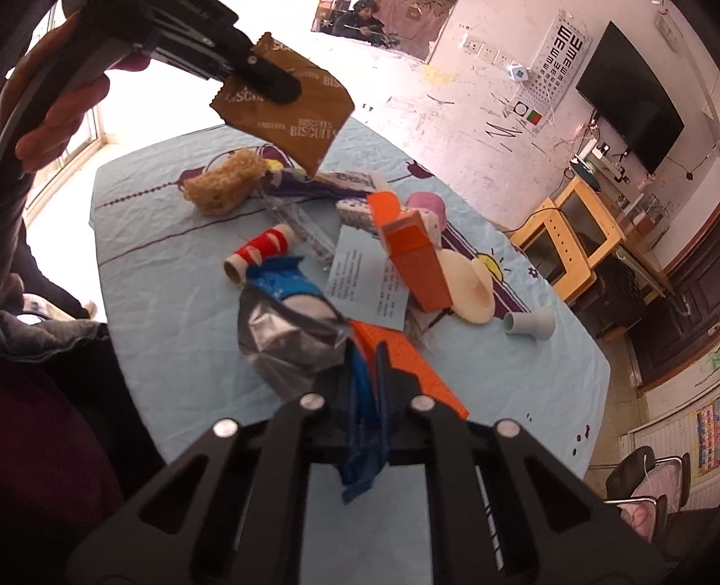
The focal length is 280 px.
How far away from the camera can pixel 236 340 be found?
154 millimetres

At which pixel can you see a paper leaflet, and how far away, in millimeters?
[364, 279], 171 millimeters

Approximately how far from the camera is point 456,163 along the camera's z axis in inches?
55.26

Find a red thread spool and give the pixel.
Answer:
[261,254]

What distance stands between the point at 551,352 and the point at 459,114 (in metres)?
1.363

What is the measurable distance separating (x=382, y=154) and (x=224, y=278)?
10.74 inches

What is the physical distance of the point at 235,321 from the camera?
161 millimetres

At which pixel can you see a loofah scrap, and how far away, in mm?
[224, 179], 189 mm

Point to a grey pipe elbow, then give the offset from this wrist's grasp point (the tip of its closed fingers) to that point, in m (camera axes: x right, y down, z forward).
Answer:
(531, 326), offset (0.152, 0.002, 0.091)

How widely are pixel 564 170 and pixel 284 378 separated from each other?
1.859 m

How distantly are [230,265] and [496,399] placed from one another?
0.710ft

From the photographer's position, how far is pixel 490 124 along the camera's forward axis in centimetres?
117.8

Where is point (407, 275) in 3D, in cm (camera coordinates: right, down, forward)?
(2.5, -0.6, 16.0)

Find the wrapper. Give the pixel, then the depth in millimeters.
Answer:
[288, 107], 144 millimeters

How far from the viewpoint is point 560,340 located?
24.8cm

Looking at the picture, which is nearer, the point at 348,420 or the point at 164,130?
the point at 348,420

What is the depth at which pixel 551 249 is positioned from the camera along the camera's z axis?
1.688 meters

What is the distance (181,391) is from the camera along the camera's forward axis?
0.124 m

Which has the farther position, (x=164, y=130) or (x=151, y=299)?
(x=164, y=130)

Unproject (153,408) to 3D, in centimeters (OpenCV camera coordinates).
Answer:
(-12.1, 7.1, 11.2)

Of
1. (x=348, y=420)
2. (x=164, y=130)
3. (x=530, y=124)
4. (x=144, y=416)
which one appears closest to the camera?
(x=348, y=420)

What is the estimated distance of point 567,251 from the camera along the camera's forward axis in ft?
3.999

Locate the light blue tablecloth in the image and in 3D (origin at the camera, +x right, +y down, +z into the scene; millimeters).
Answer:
(171,293), at (-131, 6, 154)
